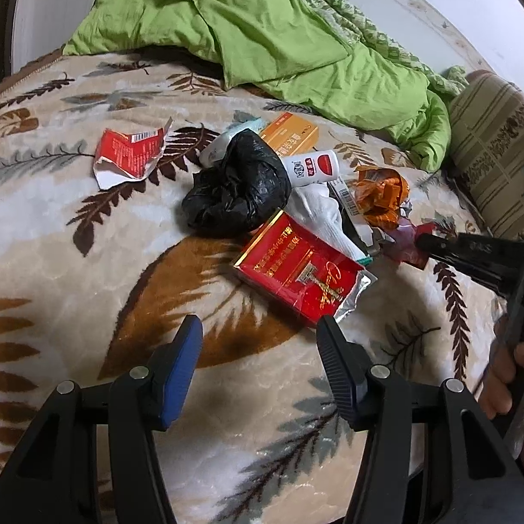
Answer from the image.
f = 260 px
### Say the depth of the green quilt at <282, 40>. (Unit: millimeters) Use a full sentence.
In camera coordinates, the green quilt at <282, 40> has a depth of 414mm.

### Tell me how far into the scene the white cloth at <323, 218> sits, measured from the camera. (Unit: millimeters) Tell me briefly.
The white cloth at <323, 218> is at a depth of 202mm.

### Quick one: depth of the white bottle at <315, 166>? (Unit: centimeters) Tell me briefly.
The white bottle at <315, 166> is at a depth of 22cm.

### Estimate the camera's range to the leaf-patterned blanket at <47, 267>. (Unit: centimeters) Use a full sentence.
The estimated depth of the leaf-patterned blanket at <47, 267> from the camera is 13cm.

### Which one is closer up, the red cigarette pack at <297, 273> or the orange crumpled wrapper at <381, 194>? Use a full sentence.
Of the red cigarette pack at <297, 273> and the orange crumpled wrapper at <381, 194>, nearest the camera position is the red cigarette pack.

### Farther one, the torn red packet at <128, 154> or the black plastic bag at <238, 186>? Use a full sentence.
Between the torn red packet at <128, 154> and the black plastic bag at <238, 186>, the greater distance from the camera belongs to the torn red packet.

